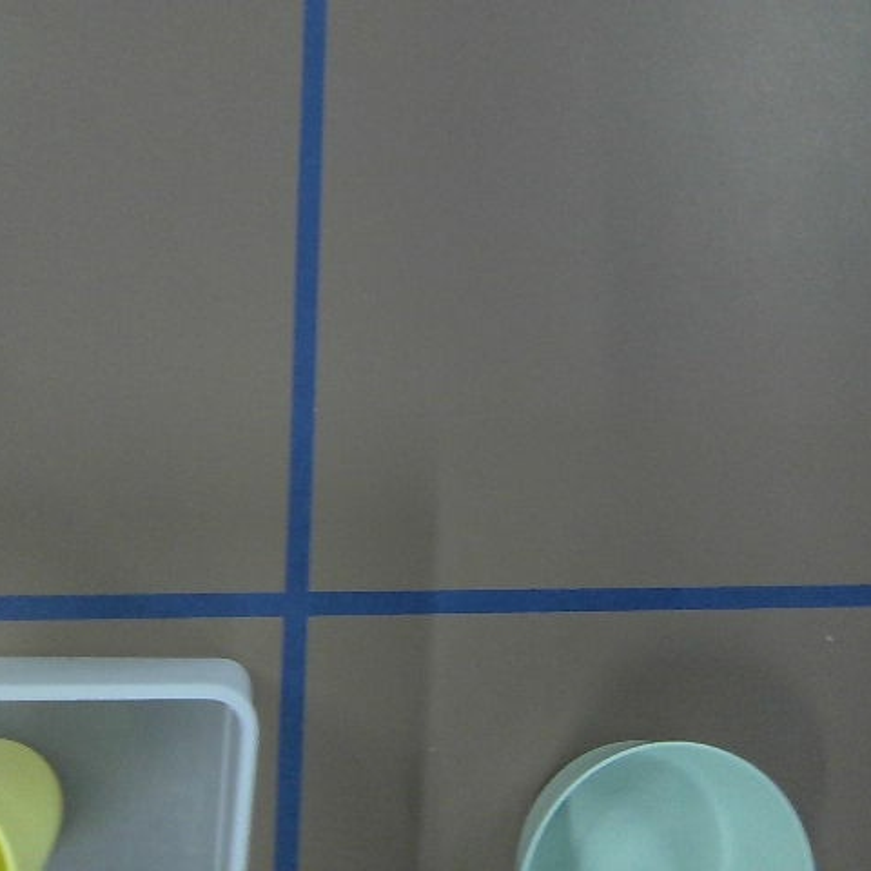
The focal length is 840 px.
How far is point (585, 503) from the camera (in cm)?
34.4
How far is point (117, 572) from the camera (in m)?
0.32
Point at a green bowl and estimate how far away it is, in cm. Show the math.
Pixel: (636, 806)
Edges: (534, 806), (792, 806)
Span in the image = 792 - 534 = 258 px
Real span ~ 10.0 cm
Depth = focal length * real span / span in the image = 840 * 10.0 / 258 = 32.6 cm
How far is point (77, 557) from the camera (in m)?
0.32
